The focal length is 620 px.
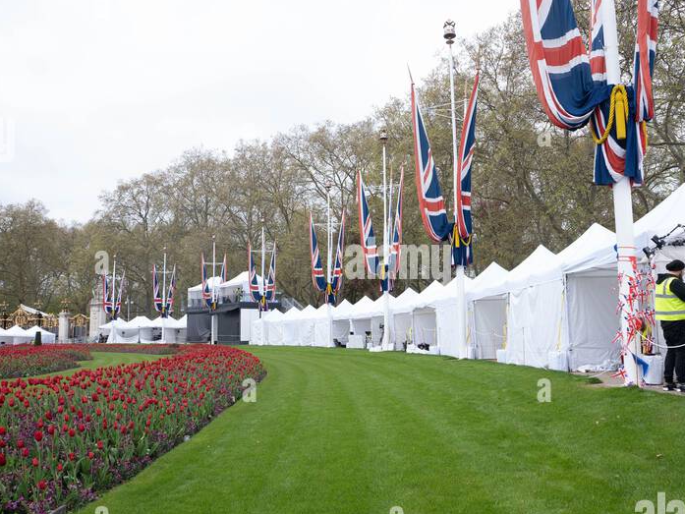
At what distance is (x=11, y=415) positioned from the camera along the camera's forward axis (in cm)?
894

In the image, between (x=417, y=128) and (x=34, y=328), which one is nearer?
(x=417, y=128)

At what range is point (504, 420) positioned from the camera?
30.1ft

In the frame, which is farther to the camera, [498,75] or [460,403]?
[498,75]

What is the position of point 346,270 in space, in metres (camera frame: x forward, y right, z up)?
(51.23, 0.49, -1.25)

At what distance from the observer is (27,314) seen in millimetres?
59086

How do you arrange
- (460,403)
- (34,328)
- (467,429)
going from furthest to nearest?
(34,328) > (460,403) > (467,429)

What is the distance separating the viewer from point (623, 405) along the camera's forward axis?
27.3 feet

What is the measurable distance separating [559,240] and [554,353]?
20864mm

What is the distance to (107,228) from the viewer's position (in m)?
70.9

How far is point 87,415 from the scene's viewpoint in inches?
348

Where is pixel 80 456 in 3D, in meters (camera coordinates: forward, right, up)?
(7.11, -2.95, -2.28)

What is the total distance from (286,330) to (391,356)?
75.6 feet

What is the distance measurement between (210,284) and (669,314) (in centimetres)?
4585

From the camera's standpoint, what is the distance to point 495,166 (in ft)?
105

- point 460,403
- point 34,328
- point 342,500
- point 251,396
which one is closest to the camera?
point 342,500

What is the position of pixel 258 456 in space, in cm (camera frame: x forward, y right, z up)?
(809, -108, -265)

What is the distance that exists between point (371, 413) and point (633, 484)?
5945 millimetres

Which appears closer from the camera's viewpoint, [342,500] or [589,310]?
[342,500]

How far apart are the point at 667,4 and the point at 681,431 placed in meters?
17.3

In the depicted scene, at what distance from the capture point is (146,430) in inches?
340

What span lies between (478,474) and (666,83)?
18.9 metres

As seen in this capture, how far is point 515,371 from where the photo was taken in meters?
14.5
